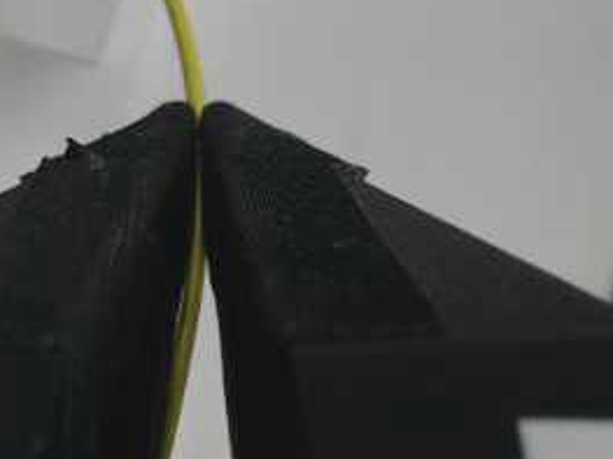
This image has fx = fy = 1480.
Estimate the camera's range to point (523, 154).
24.1 cm, roughly.

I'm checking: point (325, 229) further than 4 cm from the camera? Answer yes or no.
yes

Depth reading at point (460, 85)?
Point (460, 85) sits about 23.7 cm away.

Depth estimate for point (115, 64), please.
It's about 22.6 cm away.

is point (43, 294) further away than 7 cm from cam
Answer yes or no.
yes

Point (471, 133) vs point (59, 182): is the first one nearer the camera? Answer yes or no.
no

